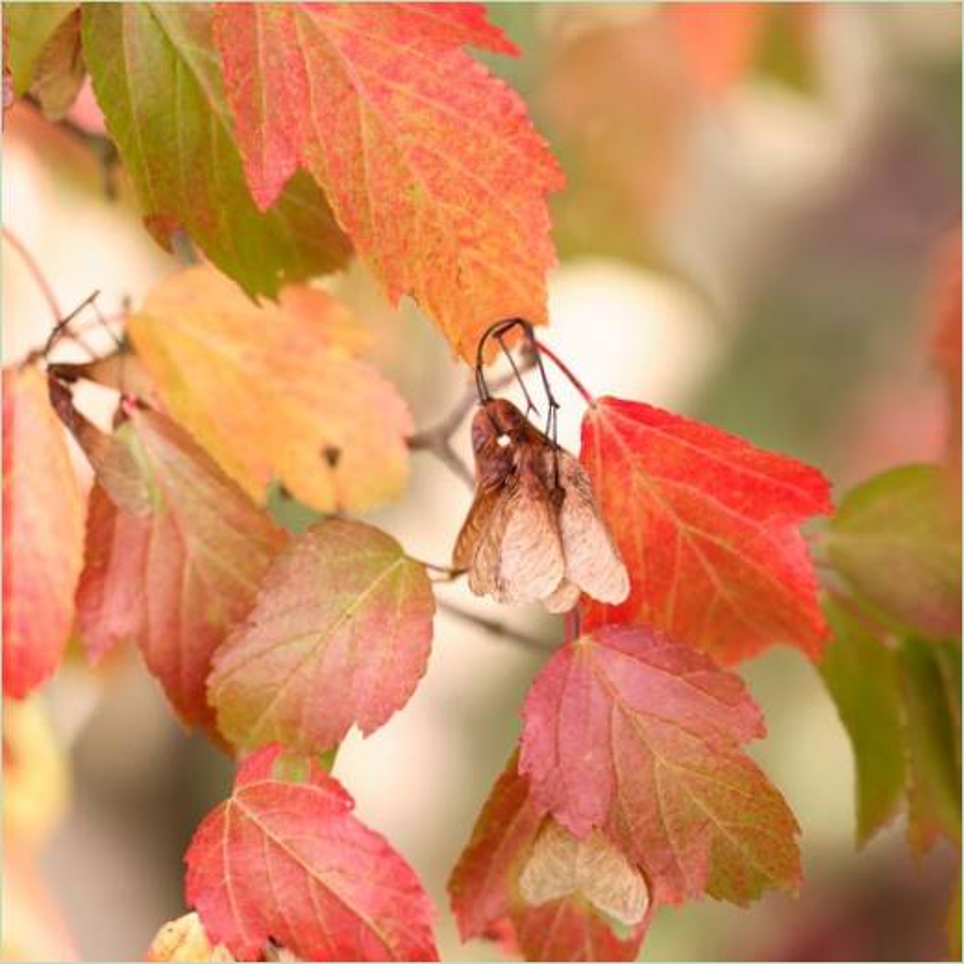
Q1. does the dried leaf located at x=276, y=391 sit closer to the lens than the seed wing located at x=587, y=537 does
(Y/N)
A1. N

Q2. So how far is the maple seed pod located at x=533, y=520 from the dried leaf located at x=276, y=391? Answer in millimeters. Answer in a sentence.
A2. The estimated distance from the dried leaf located at x=276, y=391 to the maple seed pod located at x=533, y=520 is 82 mm.

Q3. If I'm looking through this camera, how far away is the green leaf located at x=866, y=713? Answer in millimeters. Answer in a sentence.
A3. The estimated depth of the green leaf located at x=866, y=713 from the camera is 383 mm.

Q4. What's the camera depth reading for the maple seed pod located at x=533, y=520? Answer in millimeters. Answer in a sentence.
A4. In this image, the depth of the maple seed pod located at x=533, y=520 is roughly 295 mm.

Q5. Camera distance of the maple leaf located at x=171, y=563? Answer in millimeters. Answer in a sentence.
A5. Looking through the camera, the maple leaf located at x=171, y=563 is about 334 mm away.

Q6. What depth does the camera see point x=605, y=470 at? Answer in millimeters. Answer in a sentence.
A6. Measured from the camera, point x=605, y=470 is 313 mm away.

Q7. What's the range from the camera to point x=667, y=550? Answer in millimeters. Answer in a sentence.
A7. Measured from the camera, point x=667, y=550 is 321 mm away.

